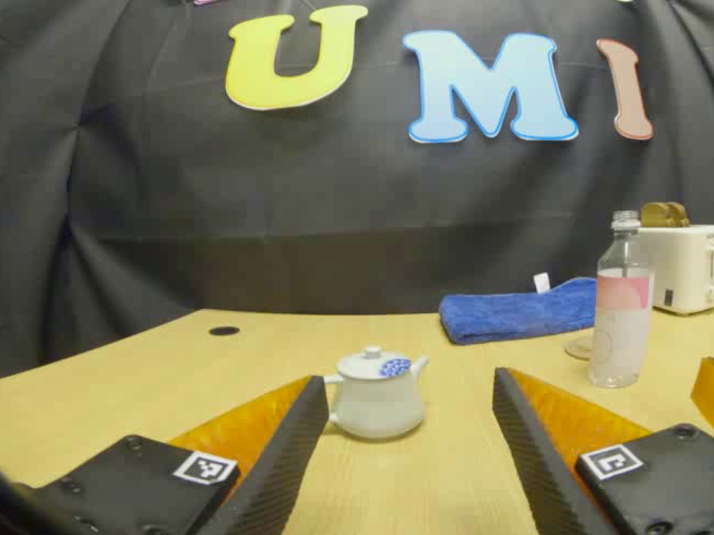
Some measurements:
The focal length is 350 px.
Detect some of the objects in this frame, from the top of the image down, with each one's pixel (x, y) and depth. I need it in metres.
- blue letter M: [523, 68], 0.707 m
- yellow letter U: [251, 81], 0.700 m
- brown letter I: [631, 121], 0.713 m
- clear plastic bottle: [626, 284], 0.291 m
- blue towel: [466, 319], 0.545 m
- white ceramic teapot: [378, 395], 0.257 m

